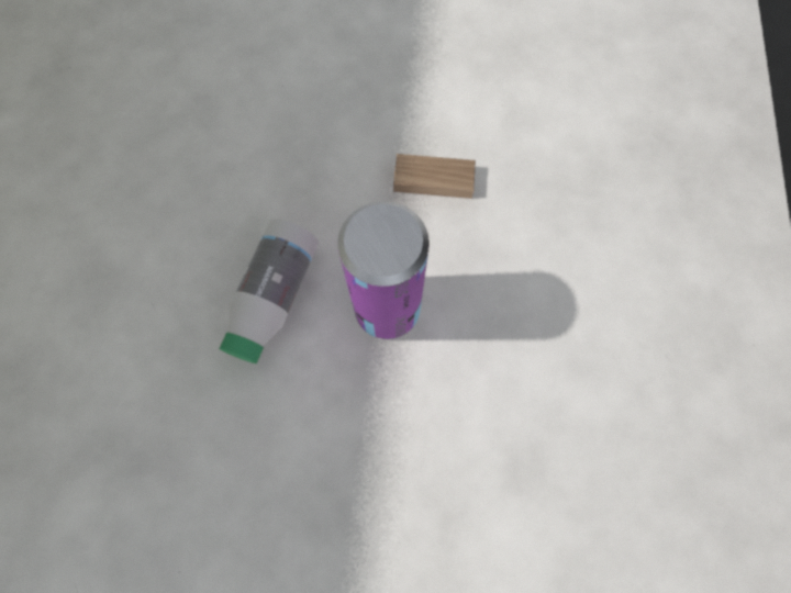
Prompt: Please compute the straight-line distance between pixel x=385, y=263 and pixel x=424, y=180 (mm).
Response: 174

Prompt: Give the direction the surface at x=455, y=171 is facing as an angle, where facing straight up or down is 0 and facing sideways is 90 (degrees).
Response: 0

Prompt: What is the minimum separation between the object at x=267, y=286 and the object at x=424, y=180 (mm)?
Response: 83

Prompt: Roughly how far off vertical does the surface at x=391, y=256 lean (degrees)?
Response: 90

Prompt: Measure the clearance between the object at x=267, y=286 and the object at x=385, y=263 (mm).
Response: 42

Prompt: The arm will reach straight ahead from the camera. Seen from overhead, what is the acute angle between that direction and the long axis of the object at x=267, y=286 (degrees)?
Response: 20

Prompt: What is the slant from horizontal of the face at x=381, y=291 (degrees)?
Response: 90

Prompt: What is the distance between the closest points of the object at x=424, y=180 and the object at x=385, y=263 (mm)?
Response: 80

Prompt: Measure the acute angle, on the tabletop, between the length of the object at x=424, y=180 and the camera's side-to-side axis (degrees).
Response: 6

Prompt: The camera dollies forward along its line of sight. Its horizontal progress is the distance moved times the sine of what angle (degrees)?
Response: 18

